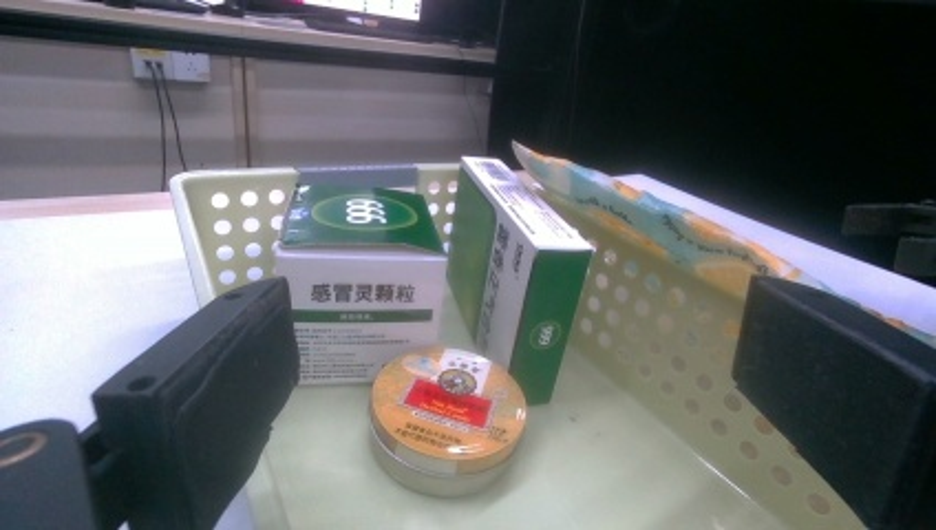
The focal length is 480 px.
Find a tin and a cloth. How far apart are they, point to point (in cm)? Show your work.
Tin: at (447, 433), depth ≈ 19.6 cm
Cloth: at (663, 226), depth ≈ 21.5 cm
Difference in the image plane ≈ 13.0 cm
Depth difference = 21.5 - 19.6 = 1.9 cm
Distance = √(difference in the image plane² + depth difference²) = √(13.0² + 1.9²) = 13.1 cm
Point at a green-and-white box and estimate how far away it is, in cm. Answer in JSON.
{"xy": [360, 288], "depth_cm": 22.0}
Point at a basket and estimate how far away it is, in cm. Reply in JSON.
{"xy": [226, 232], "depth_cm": 26.9}
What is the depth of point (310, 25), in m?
1.585
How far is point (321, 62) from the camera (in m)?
1.105
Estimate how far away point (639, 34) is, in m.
1.213
